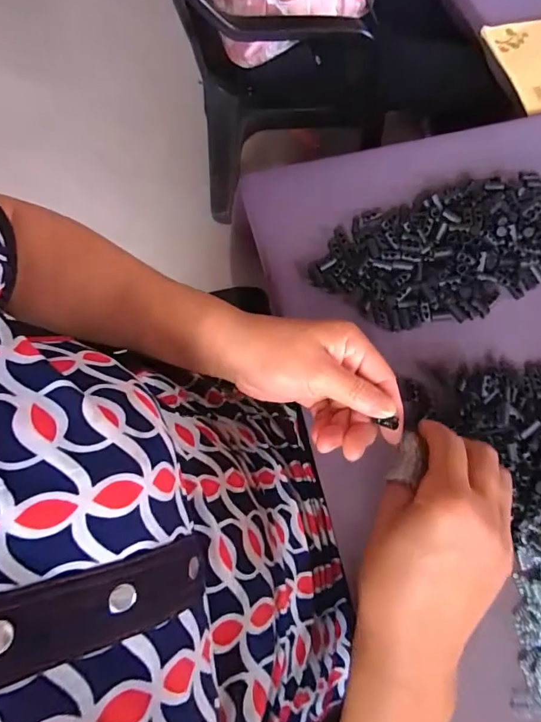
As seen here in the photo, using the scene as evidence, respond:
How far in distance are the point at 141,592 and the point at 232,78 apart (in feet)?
2.530

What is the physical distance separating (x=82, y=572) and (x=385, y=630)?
0.152 meters

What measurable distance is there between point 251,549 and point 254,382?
10.2 centimetres

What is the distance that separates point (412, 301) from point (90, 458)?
27.8 cm

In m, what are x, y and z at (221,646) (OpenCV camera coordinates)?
(-0.024, 0.153, 0.266)

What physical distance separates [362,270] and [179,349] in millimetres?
174

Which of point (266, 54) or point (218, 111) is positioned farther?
point (218, 111)

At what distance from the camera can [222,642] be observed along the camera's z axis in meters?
0.267

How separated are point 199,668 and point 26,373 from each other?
0.156 metres

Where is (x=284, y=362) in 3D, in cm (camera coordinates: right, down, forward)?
(1.1, -0.1, 28.7)

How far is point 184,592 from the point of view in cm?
22.7

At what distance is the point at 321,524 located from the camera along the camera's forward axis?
380mm

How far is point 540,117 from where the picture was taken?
1.440 feet

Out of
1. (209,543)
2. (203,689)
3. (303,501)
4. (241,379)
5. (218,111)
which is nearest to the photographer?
(203,689)

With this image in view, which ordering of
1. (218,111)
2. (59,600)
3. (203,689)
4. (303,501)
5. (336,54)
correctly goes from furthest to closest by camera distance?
(218,111)
(336,54)
(303,501)
(203,689)
(59,600)

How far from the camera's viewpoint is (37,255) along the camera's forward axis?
32.0 cm

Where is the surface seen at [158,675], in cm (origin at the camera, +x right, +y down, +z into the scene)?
(-4.4, 12.7, 20.4)

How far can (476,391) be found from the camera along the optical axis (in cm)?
35.4

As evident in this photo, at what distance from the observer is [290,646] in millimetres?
332

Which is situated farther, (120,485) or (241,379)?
(241,379)

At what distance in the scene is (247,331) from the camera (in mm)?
295

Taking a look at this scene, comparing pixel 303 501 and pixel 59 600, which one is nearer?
pixel 59 600

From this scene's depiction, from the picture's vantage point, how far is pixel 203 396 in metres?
0.379
